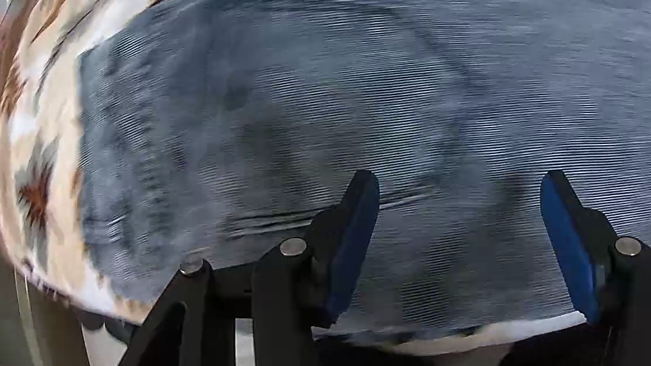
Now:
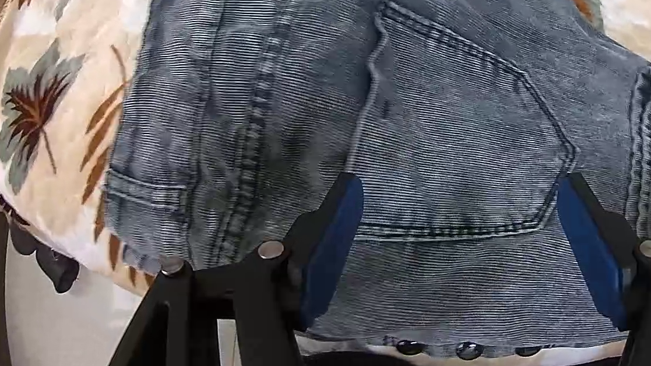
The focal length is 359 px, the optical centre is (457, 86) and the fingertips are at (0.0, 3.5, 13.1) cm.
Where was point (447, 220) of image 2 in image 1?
[320, 199]
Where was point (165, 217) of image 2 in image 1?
[119, 247]
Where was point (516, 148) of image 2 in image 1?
[398, 99]
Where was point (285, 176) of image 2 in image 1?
[181, 187]
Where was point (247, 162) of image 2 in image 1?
[150, 183]
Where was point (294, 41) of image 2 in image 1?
[158, 63]
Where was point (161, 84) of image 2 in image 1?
[92, 137]
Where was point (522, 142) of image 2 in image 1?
[405, 90]
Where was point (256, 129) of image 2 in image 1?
[149, 152]
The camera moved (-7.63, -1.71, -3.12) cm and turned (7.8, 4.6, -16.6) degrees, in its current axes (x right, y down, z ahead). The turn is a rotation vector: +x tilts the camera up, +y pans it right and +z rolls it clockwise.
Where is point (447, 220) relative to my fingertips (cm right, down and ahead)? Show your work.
In image 1: (320, 199)
Lens distortion: large, but it mostly cancels out here
Corrected for the turn = (320, 199) rotated by (-7.8, -4.6, 16.6) degrees = (242, 207)
Disparity in x = 242 - 447 = -205 px
Pixels from centre = 242 - 457 = -215 px
Depth = (focal length × move right - pixels from centre × move ahead) / disparity = (359 × (-7.63) - (-215) × (-3.12)) / (-205) = (-2739.17 - 670.8) / (-205) = -3409.97 / (-205) = 16.6 cm
Right of the camera ≈ -0.5 cm
Down from the camera ≈ 6.5 cm
Offset = (right, down, depth) - fingertips = (-0.5, 6.5, 16.6) - (0.0, 3.5, 13.1) = (-0.5, 3.0, 3.5) cm
Would the fingertips close on that exact spot? no
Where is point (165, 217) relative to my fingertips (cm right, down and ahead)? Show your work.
In image 1: (119, 247)
Lens distortion: too large to triangulate
Depth by eye ≈ 12.2 cm
Right of the camera ≈ -14.2 cm
Down from the camera ≈ 6.4 cm
Offset = (right, down, depth) - fingertips = (-14.2, 6.4, 12.2) - (0.0, 3.5, 13.1) = (-14.2, 2.9, -0.9) cm
Would the fingertips close on that exact spot? no
